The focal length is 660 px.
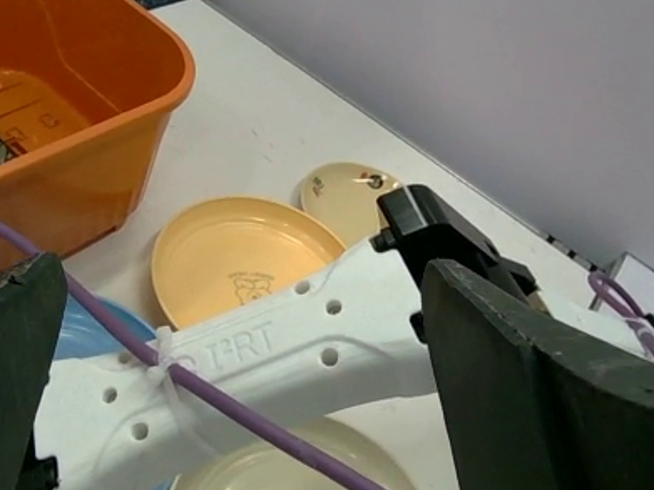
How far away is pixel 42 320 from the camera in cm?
13.4

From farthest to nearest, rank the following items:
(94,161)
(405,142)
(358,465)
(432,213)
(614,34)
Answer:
(405,142)
(614,34)
(358,465)
(94,161)
(432,213)

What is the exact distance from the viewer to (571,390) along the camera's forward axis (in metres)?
0.081

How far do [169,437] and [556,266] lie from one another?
608 millimetres

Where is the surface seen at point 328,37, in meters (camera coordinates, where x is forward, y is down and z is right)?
(0.901, -0.289, 0.002)

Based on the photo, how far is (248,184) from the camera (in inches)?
27.35

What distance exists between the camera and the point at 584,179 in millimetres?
813

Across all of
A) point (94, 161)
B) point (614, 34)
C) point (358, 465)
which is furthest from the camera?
point (614, 34)

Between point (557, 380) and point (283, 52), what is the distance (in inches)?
36.18

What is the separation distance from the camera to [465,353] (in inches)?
4.79

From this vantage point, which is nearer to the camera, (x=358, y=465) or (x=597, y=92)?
(x=358, y=465)

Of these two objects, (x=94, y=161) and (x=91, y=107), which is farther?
(x=91, y=107)

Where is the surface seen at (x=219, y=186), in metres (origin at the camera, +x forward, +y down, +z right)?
(0.677, -0.061, -0.112)

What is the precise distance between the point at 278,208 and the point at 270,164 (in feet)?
0.317

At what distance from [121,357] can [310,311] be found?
0.090 meters

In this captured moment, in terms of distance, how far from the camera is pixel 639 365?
0.296 feet

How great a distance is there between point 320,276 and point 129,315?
0.855 ft

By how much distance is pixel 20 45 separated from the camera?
62.3cm

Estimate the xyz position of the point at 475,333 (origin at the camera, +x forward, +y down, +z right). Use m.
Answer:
(0.116, 0.015, 0.025)

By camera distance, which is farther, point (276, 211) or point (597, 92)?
point (597, 92)

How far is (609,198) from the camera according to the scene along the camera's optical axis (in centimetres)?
80.8

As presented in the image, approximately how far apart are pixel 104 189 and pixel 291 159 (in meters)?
0.288

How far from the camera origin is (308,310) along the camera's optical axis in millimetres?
290
